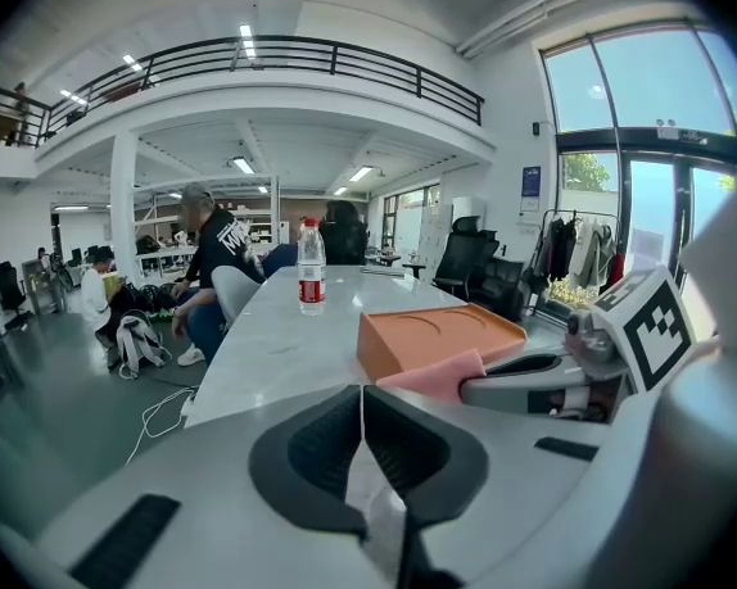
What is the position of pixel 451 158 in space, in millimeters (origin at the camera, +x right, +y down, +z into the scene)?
(1679, -2710, 3253)

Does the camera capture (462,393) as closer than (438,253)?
Yes

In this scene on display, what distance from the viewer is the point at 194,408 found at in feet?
0.550

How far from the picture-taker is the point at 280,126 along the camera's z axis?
2.261 m

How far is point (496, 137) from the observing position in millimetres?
2377

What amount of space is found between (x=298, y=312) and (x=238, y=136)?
12.361 ft

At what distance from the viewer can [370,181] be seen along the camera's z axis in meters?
4.975

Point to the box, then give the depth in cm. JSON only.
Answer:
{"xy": [443, 335], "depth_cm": 27.1}

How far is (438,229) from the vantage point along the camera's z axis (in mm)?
3544

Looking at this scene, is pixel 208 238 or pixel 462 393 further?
pixel 208 238

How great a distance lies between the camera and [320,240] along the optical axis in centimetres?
41.9

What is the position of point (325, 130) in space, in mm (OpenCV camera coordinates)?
(-667, -2667, 2524)

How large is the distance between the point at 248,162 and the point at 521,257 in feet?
16.112

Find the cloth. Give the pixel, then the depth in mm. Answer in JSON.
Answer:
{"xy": [434, 379], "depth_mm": 168}

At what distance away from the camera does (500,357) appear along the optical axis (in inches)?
9.51

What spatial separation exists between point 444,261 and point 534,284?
157.2 centimetres

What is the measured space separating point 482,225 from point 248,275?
11.459ft

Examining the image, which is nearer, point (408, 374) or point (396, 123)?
point (408, 374)

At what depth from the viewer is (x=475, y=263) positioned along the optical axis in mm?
1421
